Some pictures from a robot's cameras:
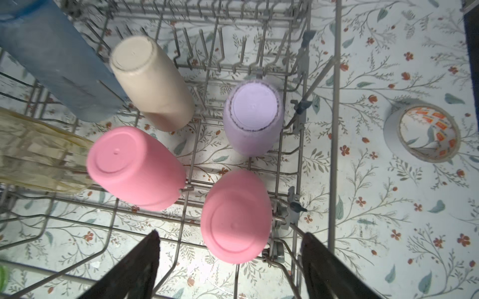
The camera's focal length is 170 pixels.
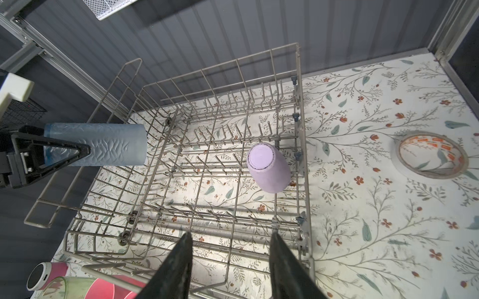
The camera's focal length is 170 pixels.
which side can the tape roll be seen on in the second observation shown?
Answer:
right
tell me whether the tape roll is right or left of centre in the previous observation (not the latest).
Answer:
right
